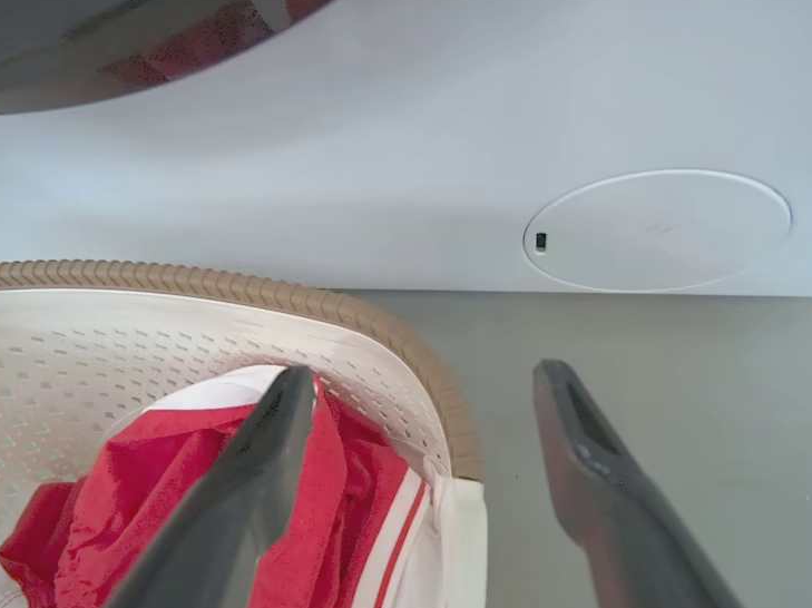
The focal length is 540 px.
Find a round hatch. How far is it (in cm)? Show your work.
Location: (656, 229)
Opposite edges: (526, 231), (789, 231)
Size in the image = 789 - 526 = 263 px
Physical size ≈ 9.7 cm
Depth = focal length × physical size / size in the image = 540 × 9.7 / 263 = 19.9 cm
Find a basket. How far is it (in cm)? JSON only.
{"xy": [147, 276], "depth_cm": 20.8}
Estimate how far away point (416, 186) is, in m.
0.20
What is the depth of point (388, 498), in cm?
23.0
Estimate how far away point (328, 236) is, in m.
0.25
